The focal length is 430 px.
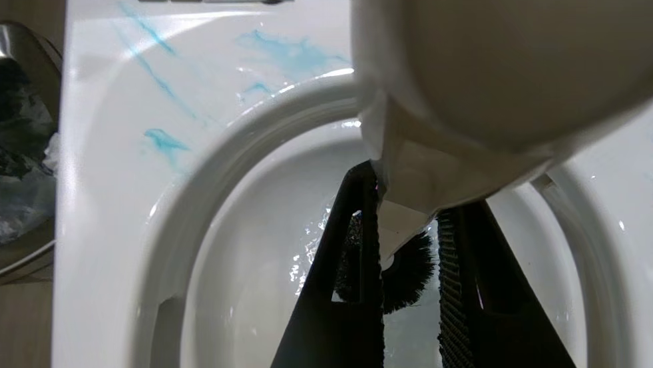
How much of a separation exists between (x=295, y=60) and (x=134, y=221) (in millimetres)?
133

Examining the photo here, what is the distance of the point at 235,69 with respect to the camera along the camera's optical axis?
266mm

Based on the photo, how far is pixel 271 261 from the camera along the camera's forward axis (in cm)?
36.4

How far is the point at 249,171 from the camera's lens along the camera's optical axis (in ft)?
1.020

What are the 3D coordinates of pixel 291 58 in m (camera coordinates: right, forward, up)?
(-0.021, 0.263, 0.075)

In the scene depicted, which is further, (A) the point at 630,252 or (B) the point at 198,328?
(B) the point at 198,328

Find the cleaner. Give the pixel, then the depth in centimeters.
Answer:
(160, 79), 27.0 centimeters

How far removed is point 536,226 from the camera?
11.96 inches

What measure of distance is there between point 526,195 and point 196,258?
24.0 cm

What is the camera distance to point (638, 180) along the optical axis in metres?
0.229

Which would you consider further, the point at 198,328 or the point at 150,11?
the point at 198,328

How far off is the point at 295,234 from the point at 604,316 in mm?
238

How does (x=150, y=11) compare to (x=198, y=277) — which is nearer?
(x=150, y=11)

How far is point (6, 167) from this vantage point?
488 millimetres

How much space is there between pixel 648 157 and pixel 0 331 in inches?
29.49

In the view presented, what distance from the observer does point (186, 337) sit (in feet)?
0.999

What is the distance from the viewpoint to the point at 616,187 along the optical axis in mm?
230

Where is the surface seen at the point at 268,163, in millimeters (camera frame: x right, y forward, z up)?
(-42, 319, 15)
